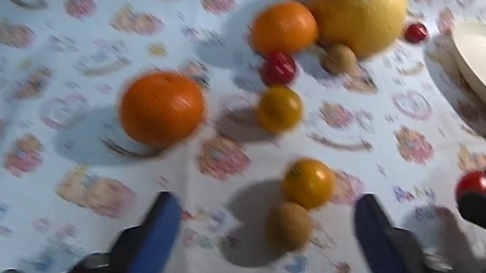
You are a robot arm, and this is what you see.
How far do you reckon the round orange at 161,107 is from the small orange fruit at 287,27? That's roughly 11.1 cm.
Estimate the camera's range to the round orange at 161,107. Roughly 16.2 cm.
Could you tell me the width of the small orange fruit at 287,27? I'd put it at 5.0 cm.
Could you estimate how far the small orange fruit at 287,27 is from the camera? Somewhere near 22.6 cm.
